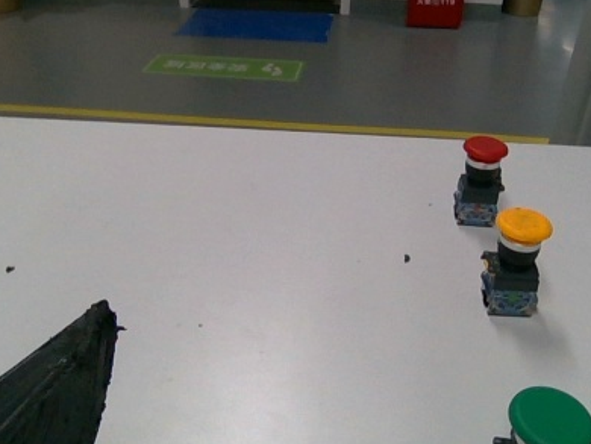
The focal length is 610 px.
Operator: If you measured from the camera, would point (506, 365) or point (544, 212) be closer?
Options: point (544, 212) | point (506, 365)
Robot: point (506, 365)
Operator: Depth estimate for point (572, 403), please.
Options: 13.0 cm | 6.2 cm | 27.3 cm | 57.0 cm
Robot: 27.3 cm
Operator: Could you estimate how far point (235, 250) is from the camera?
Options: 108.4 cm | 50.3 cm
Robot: 50.3 cm
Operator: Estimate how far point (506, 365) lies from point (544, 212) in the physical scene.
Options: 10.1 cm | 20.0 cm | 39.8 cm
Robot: 20.0 cm
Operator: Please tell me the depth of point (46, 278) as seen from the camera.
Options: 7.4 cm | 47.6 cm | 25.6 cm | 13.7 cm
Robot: 47.6 cm
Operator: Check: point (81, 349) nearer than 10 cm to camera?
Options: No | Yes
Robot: Yes
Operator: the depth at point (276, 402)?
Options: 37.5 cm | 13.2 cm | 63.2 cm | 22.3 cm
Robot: 37.5 cm
